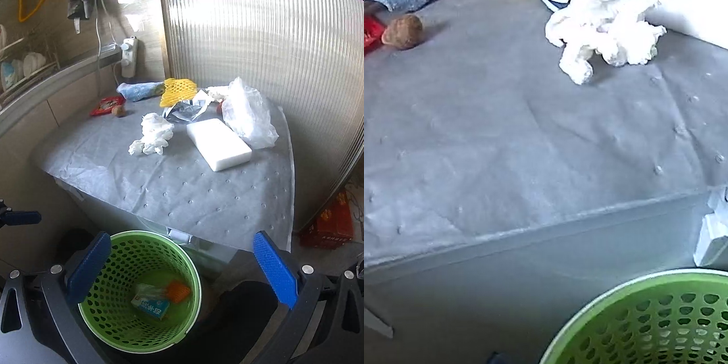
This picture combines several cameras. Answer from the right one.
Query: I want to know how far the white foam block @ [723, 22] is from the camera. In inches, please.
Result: 9.7in.
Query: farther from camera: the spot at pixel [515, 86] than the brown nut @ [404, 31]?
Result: No.
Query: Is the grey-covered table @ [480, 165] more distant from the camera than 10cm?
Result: Yes.
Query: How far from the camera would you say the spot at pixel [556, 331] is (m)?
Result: 0.381m.
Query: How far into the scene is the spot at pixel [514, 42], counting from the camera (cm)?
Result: 28.6cm.
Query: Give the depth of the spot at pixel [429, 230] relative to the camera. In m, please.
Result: 0.198m.
